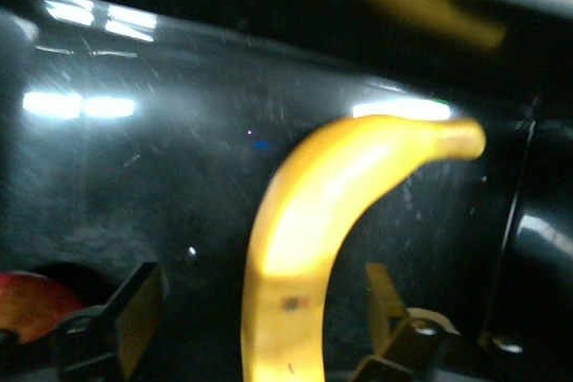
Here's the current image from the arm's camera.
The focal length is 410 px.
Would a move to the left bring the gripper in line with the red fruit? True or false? True.
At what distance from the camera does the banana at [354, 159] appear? 0.164 m.
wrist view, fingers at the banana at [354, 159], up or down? Up.
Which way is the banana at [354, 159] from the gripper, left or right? Right.
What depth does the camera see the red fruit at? 0.159 m.
